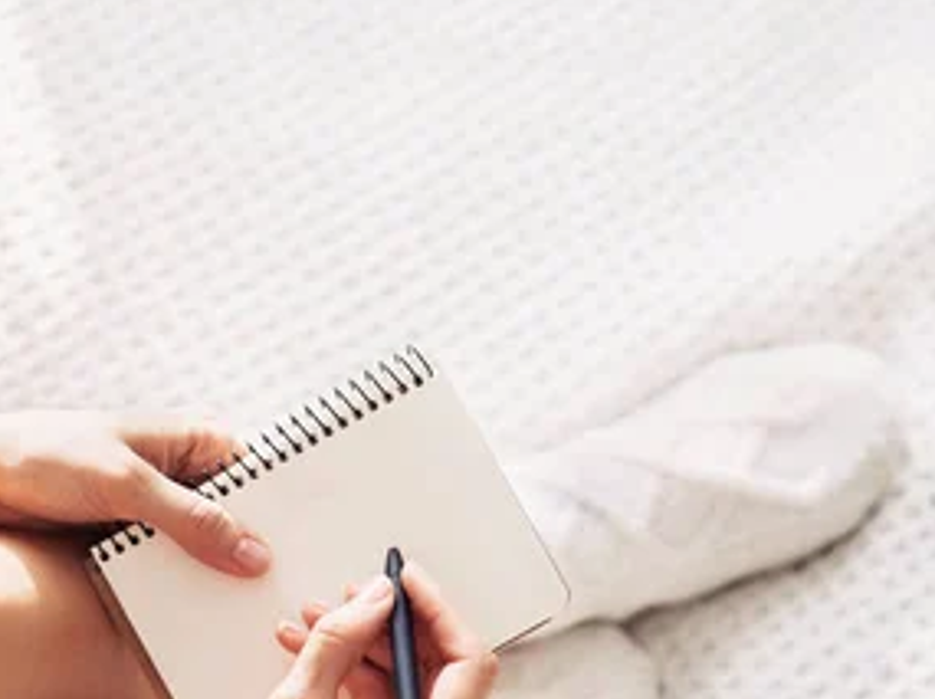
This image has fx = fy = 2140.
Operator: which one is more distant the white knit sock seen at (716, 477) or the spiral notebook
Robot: the white knit sock
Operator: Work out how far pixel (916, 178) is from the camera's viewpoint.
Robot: 1.195 m
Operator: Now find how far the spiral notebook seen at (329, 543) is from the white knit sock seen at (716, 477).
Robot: 0.269 m
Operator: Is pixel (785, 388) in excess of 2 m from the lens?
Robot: no
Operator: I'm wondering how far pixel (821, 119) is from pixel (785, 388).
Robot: 0.196 m
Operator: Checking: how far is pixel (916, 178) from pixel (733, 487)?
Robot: 0.240 m
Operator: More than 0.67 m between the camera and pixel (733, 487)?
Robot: yes
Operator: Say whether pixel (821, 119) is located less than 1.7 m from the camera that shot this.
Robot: yes
